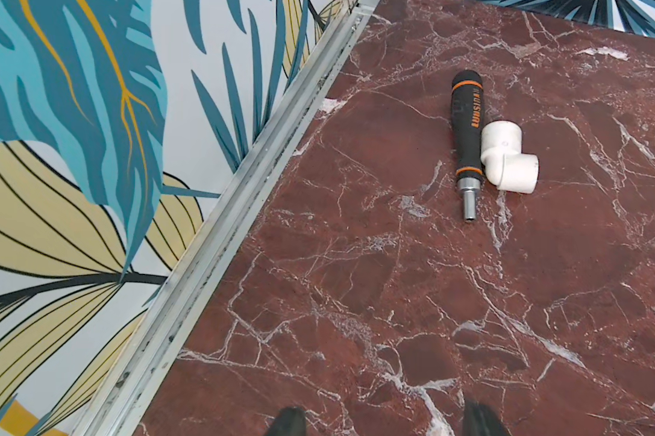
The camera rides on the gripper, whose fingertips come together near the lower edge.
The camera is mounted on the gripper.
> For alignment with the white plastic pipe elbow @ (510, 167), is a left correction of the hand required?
no
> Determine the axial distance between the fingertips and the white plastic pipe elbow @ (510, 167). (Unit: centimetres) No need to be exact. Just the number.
27
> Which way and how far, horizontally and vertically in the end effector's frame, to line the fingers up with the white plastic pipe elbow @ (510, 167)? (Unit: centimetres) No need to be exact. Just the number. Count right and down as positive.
[12, 6]
